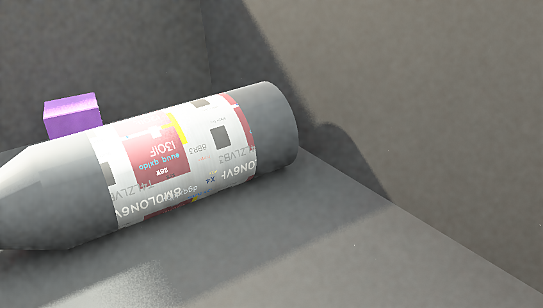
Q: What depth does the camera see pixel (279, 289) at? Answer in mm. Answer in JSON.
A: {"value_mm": 275}
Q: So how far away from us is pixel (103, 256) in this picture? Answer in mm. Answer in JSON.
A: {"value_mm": 315}
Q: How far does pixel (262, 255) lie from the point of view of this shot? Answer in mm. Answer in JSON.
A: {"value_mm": 303}
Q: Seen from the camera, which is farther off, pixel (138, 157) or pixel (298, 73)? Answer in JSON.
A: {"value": "pixel (298, 73)"}
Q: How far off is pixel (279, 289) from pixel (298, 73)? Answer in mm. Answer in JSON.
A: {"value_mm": 199}
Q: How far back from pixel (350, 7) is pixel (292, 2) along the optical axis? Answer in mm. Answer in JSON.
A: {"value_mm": 57}
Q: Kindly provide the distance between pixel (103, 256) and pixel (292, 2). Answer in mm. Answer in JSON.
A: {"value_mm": 245}
